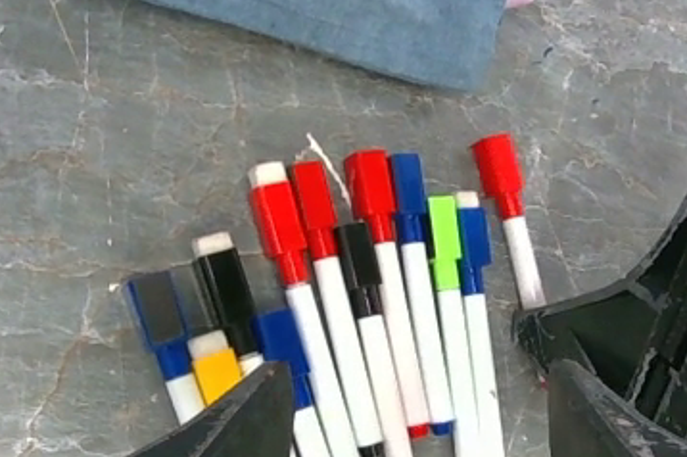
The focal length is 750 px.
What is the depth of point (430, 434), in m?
0.279
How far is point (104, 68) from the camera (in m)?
0.241
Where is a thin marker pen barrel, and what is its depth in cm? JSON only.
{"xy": [369, 179], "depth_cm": 26.8}
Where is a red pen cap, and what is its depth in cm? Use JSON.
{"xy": [275, 208], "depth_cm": 24.9}
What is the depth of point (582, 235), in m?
0.327
